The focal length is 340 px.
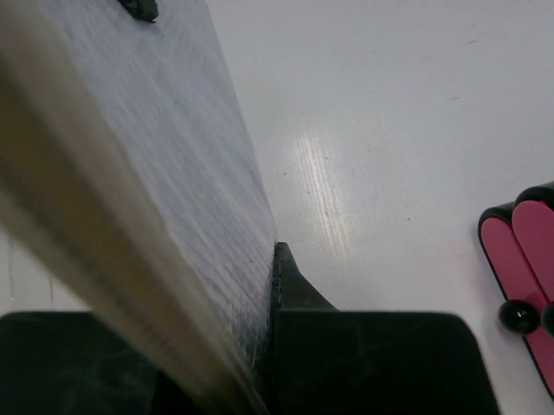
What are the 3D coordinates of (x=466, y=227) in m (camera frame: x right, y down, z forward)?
(0.192, 0.023, 0.357)

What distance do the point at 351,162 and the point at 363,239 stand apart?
0.087 m

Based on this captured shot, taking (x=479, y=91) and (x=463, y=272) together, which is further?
(x=479, y=91)

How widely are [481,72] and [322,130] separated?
210 millimetres

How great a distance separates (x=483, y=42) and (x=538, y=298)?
0.316 meters

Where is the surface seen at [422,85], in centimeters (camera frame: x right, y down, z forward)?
(16.7, -14.5, 40.7)

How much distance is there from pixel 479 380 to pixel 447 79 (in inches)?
17.73

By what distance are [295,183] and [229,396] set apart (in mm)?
324

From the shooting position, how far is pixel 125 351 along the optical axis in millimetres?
31

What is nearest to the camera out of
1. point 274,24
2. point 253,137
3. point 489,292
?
point 489,292

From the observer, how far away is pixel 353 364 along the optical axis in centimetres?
3.0

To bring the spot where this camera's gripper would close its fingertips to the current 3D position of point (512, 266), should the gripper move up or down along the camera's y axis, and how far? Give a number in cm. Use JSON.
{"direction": "down", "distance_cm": 3.7}

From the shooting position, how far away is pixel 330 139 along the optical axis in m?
0.392

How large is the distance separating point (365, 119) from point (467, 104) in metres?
0.122

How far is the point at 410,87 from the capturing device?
1.333 feet

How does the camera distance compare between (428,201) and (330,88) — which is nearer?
(428,201)

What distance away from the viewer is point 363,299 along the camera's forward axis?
34.1 centimetres

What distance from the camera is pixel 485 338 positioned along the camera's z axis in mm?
326

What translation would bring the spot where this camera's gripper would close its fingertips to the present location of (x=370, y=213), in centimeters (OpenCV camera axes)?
(9.8, -1.0, 21.6)

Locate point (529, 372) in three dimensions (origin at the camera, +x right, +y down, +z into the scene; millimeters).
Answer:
(230, 157, 316)

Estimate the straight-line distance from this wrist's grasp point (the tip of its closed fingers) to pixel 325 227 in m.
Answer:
0.220

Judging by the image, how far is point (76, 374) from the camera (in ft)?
0.099

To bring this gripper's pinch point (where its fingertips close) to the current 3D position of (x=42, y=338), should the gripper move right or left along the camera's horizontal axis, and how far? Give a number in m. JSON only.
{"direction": "left", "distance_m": 0.018}

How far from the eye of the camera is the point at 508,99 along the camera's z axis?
1.300 feet

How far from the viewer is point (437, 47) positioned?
421 millimetres

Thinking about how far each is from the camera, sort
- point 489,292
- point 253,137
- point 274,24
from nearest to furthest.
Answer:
point 489,292, point 253,137, point 274,24

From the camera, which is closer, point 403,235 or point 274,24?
point 403,235
